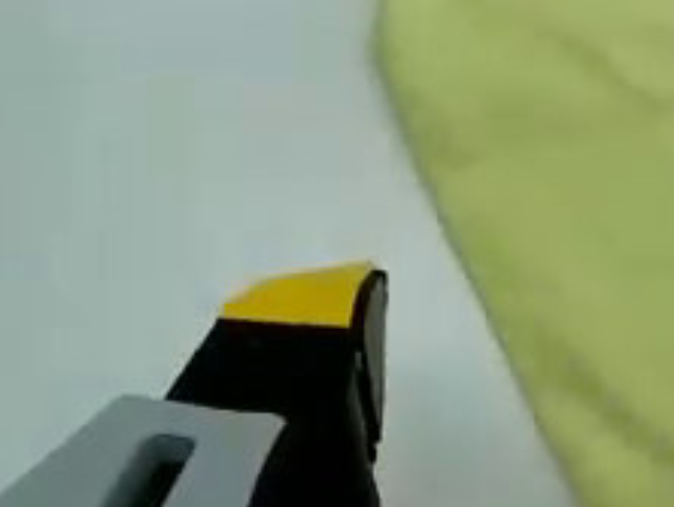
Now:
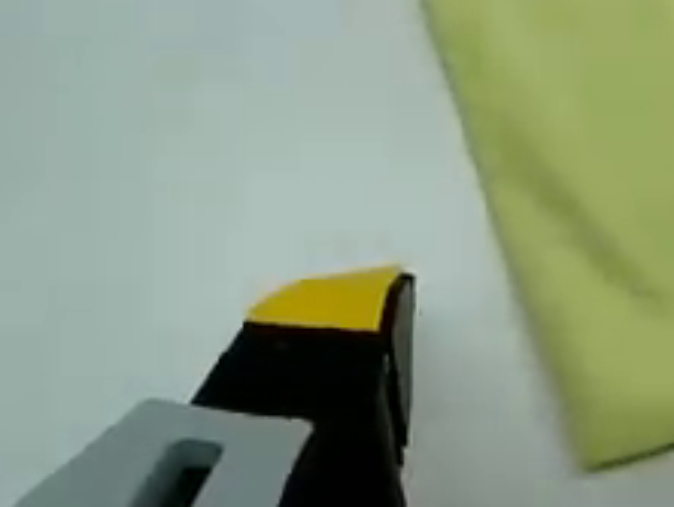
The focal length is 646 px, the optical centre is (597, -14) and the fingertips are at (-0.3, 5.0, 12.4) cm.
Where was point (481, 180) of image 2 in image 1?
[521, 389]
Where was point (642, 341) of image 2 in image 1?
out of view
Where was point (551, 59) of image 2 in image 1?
[571, 249]
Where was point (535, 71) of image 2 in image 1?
[557, 265]
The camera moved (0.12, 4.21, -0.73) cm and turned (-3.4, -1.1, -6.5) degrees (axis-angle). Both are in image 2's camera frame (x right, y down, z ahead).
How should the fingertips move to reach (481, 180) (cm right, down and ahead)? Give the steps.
Same point in image 1: (521, 389)
Lens distortion: too large to triangulate
Estimated depth ≈ 15.6 cm
Right of the camera ≈ -2.9 cm
Down from the camera ≈ 4.9 cm
From the fingertips = (right, down, depth) - fingertips = (-2.9, 4.9, 15.6) - (-0.3, 5.0, 12.4) = (-2.6, -0.1, 3.2) cm
Is that point where the fingertips would close? no
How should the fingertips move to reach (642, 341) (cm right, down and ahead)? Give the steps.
Same point in image 1: out of view, so can't triangulate
Estimated depth ≈ 13.7 cm
Right of the camera ≈ 1.1 cm
Down from the camera ≈ 8.5 cm
From the fingertips = (right, down, depth) - fingertips = (1.1, 8.5, 13.7) - (-0.3, 5.0, 12.4) = (1.4, 3.5, 1.3) cm
Is that point where the fingertips would close? no
